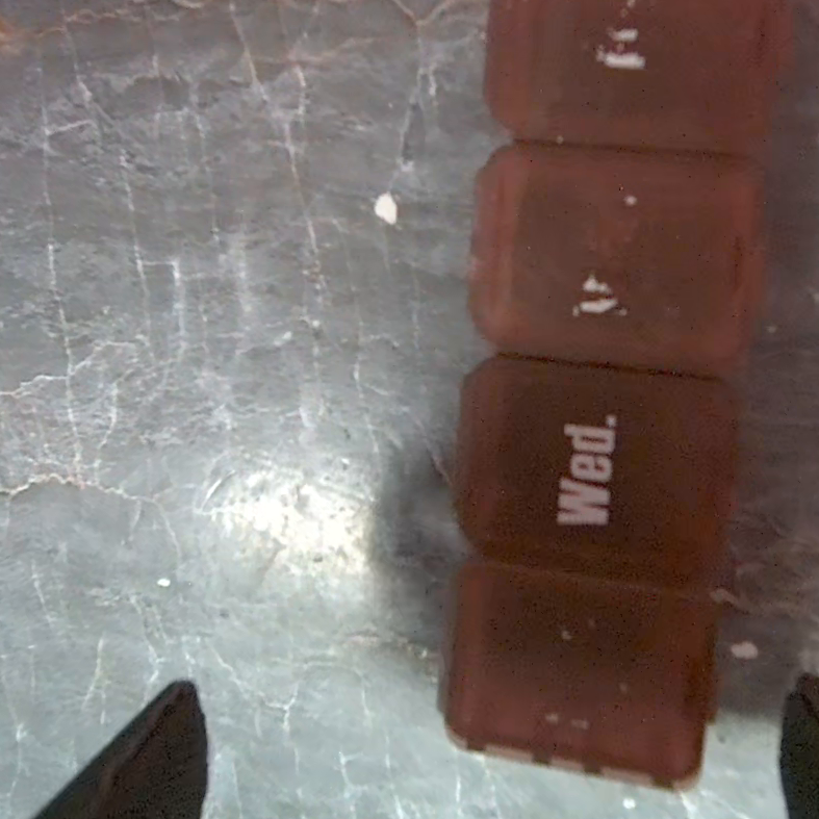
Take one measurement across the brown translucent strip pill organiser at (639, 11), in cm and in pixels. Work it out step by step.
Real size ≈ 3.7 cm
Opposite edges: (481, 332), (741, 356)
Size in pixels = sqrt((741 - 481)^2 + (356 - 332)^2) = 261 px
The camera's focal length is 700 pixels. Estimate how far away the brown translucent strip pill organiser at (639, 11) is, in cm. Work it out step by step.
Distance = focal length * real size / size in pixels = 700 * 3.7 / 261 = 9.9 cm
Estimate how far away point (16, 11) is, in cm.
13.6
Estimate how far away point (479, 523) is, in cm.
10.6
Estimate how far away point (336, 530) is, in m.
0.133
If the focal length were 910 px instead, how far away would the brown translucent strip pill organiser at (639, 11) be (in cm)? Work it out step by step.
Distance = focal length * real size / size in pixels = 910 * 3.7 / 261 = 12.9 cm
